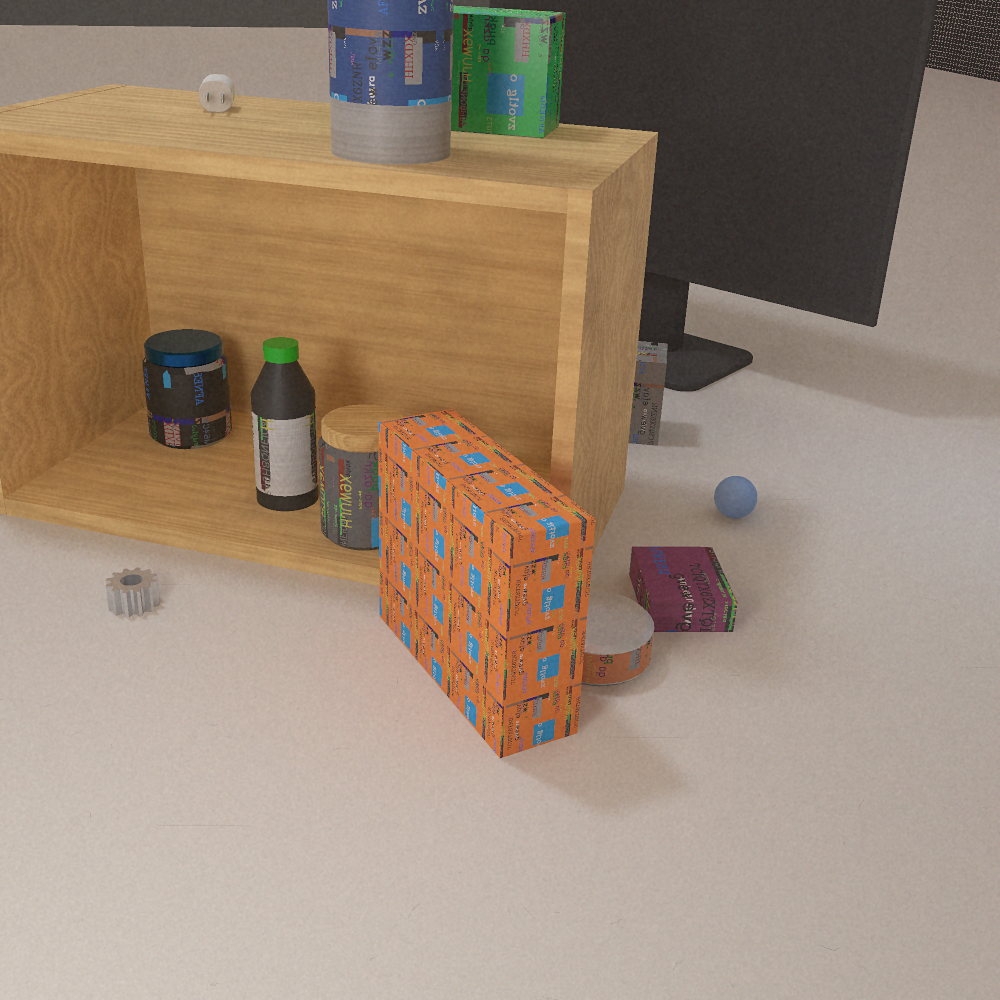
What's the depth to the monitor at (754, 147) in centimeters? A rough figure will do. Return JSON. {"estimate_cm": 132}
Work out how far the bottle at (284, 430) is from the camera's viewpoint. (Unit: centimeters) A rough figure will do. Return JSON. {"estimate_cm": 102}
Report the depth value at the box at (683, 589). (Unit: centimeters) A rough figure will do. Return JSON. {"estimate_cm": 93}
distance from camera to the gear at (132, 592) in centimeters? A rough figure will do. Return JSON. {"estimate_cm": 91}
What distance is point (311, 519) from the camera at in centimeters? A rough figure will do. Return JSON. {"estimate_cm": 104}
